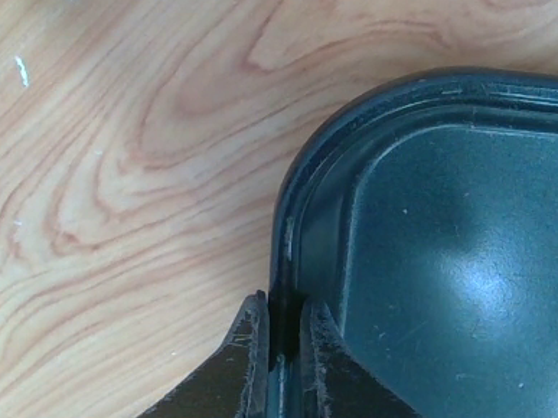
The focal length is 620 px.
> Depth to pixel (159,39), please. (Unit: m)
0.146 m
> From the camera's point of view, is pixel (74,231) more than 0.083 m away?
Yep
> Work out how far pixel (28,356) is from the camera's viewpoint. (Unit: m)
0.193 m
